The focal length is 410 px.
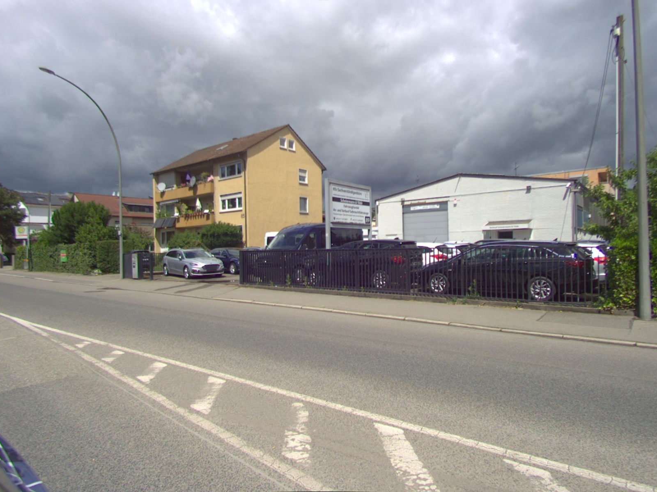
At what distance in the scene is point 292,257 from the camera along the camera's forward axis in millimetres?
13987

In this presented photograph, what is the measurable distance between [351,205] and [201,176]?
1138 inches

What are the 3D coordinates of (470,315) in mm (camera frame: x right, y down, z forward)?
(3072, 1458, 8894)

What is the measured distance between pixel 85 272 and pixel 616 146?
87.7 ft

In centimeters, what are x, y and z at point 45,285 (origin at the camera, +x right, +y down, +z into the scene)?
(-1398, 189, 2017)

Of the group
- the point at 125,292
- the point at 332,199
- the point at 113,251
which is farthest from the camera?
the point at 113,251

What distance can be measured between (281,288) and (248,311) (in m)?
3.82

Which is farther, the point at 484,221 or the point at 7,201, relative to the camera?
the point at 7,201

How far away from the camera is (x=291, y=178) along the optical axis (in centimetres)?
3764

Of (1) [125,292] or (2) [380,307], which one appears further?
(1) [125,292]

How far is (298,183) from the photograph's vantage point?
38439 mm

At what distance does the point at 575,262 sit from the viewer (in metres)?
9.38

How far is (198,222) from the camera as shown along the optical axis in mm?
37245

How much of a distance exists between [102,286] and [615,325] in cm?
1950

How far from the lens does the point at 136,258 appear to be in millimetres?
20832

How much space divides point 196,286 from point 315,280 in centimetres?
617

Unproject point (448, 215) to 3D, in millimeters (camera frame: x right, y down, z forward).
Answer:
(9366, -2284, 32076)

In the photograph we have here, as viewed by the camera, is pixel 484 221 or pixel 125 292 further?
pixel 484 221

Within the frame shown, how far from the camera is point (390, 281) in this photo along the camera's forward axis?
38.6ft

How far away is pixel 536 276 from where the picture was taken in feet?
33.2

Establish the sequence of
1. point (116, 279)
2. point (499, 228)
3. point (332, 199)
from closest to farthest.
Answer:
point (332, 199)
point (116, 279)
point (499, 228)

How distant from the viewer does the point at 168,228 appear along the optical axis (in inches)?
1552

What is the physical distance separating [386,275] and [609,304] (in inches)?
230
